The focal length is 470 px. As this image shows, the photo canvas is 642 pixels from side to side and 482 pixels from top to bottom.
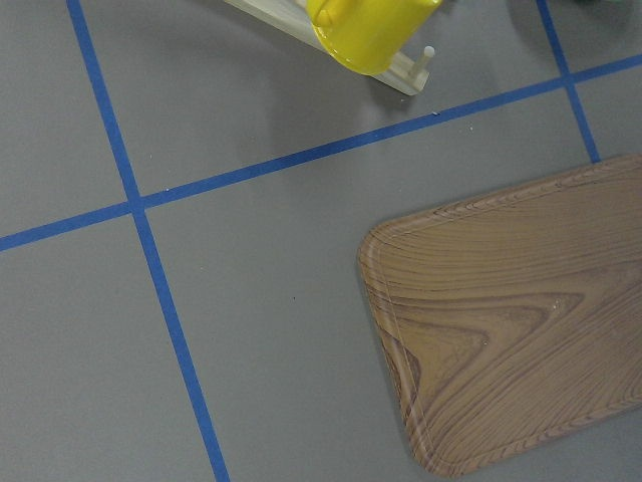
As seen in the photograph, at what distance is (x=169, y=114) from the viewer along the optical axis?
37.2cm

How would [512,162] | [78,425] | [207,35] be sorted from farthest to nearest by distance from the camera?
[512,162], [207,35], [78,425]

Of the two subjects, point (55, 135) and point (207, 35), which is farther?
point (207, 35)

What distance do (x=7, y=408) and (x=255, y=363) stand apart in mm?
182

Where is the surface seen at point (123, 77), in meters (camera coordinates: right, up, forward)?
(-0.156, 0.131, 0.369)

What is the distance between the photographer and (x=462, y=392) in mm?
381

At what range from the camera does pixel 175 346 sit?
36.0 cm

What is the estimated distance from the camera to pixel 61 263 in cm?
35.2

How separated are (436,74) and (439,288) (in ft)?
0.614

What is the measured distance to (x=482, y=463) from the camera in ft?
1.255

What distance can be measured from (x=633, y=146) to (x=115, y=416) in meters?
0.506

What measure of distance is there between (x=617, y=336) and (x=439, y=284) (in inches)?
6.62

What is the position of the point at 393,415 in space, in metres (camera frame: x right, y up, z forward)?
(0.060, -0.141, 0.382)

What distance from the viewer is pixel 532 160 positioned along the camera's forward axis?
1.367 feet

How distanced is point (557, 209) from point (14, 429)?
0.464 metres

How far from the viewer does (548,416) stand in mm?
391

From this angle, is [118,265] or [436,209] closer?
[118,265]

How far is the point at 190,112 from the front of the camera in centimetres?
37.5

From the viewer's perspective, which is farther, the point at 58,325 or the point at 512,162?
the point at 512,162

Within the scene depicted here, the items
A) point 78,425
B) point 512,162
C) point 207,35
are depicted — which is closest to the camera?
point 78,425

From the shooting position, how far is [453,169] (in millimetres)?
405

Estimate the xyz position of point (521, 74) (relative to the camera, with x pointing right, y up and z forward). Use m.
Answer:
(0.181, 0.152, 0.422)
